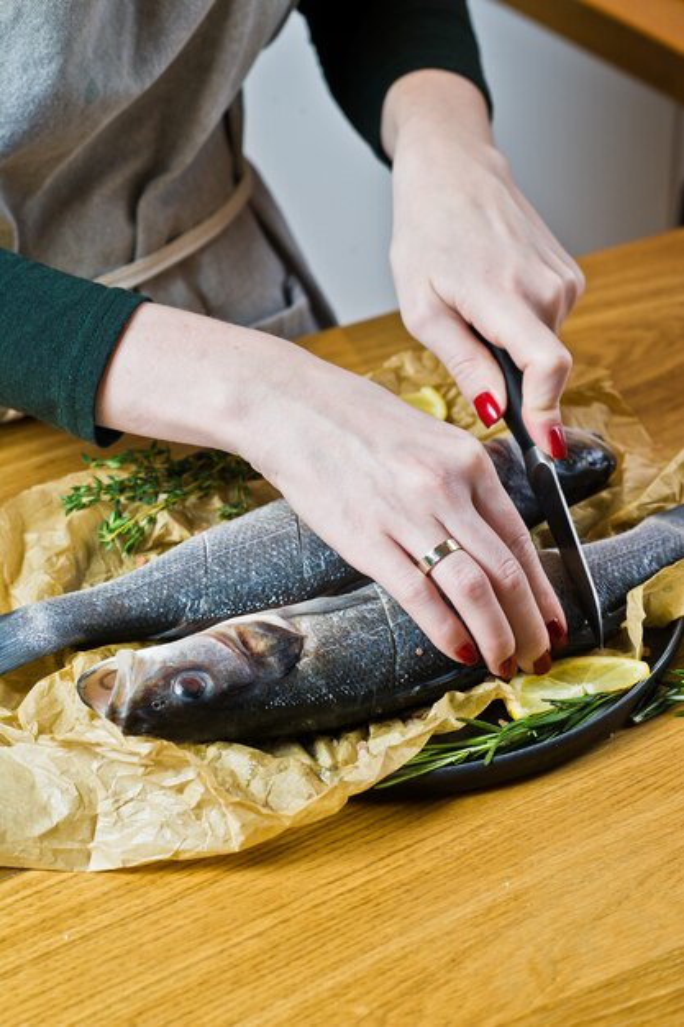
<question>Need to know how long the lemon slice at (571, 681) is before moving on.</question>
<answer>Approximately 6.2 cm.</answer>
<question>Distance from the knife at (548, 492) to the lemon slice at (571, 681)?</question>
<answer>Around 9.0 cm.</answer>
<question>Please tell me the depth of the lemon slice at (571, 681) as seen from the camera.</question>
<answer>Roughly 85.7 cm from the viewpoint.</answer>
